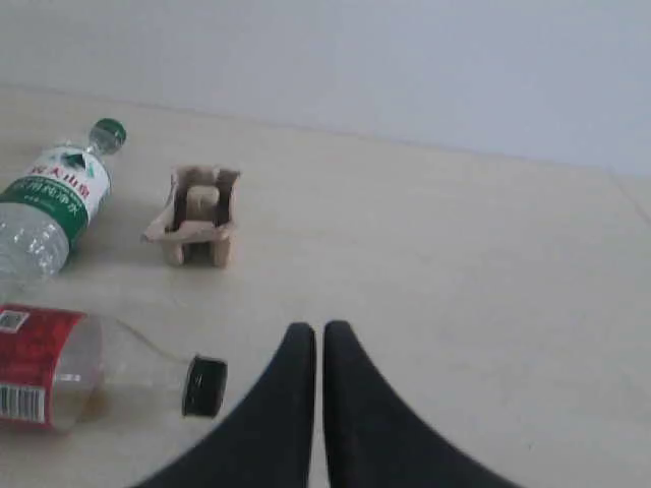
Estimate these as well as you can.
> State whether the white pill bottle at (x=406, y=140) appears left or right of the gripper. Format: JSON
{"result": null}
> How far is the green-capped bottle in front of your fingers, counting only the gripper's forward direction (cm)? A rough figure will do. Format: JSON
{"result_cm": 26}
